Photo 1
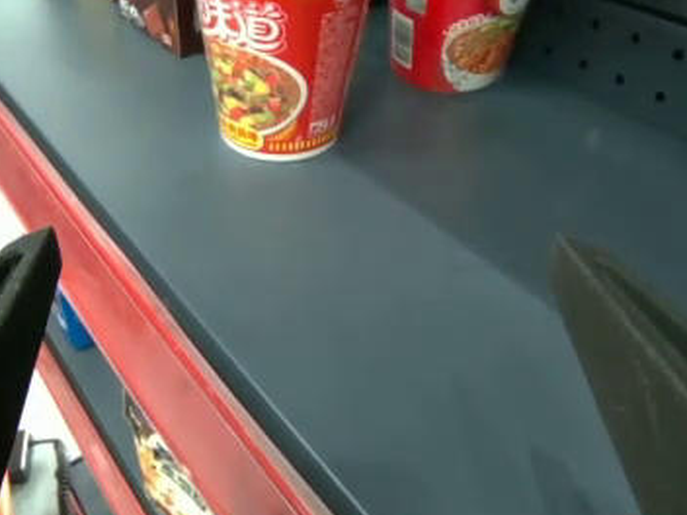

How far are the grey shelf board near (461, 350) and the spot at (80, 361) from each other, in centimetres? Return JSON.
{"result_cm": 55.4}
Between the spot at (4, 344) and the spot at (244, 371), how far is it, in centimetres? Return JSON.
{"result_cm": 18.4}
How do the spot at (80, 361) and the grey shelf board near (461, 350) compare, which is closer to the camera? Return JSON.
{"result": "grey shelf board near (461, 350)"}
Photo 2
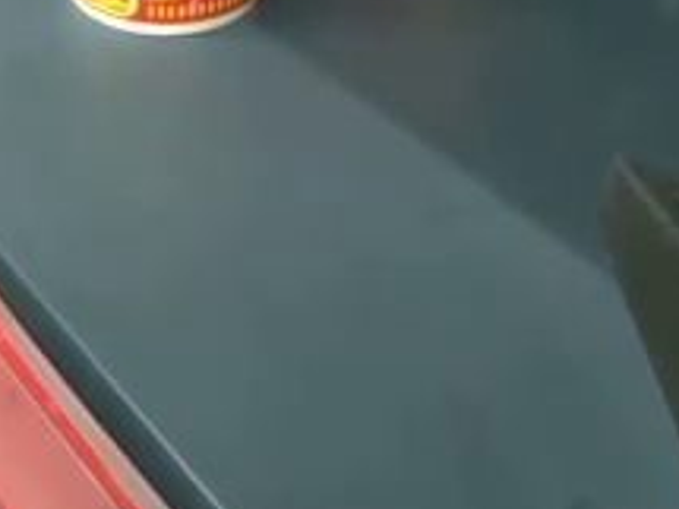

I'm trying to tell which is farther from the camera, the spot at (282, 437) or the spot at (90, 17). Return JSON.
{"result": "spot at (90, 17)"}
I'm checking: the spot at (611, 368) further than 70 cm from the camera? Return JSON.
{"result": false}
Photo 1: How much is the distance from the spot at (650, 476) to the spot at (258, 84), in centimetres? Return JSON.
{"result_cm": 29.2}
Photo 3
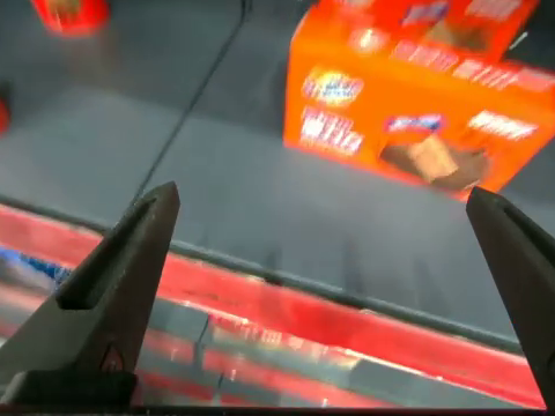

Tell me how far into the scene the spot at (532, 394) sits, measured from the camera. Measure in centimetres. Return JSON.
{"result_cm": 24.8}
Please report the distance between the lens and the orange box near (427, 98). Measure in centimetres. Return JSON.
{"result_cm": 23.5}
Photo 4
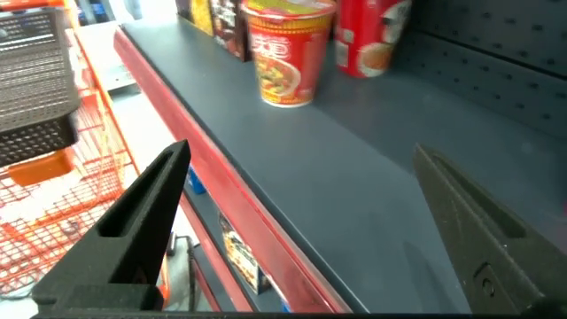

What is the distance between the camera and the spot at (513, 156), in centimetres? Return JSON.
{"result_cm": 31.7}
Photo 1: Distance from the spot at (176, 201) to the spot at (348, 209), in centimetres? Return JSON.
{"result_cm": 9.4}
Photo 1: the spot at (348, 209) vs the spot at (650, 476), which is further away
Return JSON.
{"result": "spot at (348, 209)"}
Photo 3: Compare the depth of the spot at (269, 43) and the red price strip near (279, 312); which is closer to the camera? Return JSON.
{"result": "red price strip near (279, 312)"}
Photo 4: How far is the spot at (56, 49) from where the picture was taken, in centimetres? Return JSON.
{"result_cm": 61.6}
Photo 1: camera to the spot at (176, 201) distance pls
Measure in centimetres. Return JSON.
{"result_cm": 34.6}
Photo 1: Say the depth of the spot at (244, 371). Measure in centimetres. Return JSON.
{"result_cm": 27.1}
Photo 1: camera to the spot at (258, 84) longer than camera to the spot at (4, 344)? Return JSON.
{"result": true}
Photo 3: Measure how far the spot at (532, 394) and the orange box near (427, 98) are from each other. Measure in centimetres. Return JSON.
{"result_cm": 21.3}
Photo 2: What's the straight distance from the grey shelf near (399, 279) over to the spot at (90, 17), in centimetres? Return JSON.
{"result_cm": 16.1}
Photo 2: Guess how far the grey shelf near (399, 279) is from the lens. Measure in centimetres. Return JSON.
{"result_cm": 30.6}
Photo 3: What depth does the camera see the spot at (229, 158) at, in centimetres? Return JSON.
{"result_cm": 31.3}
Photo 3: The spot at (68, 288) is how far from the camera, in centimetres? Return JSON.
{"result_cm": 8.1}
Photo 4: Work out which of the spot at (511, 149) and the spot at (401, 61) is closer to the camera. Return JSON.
{"result": "spot at (511, 149)"}
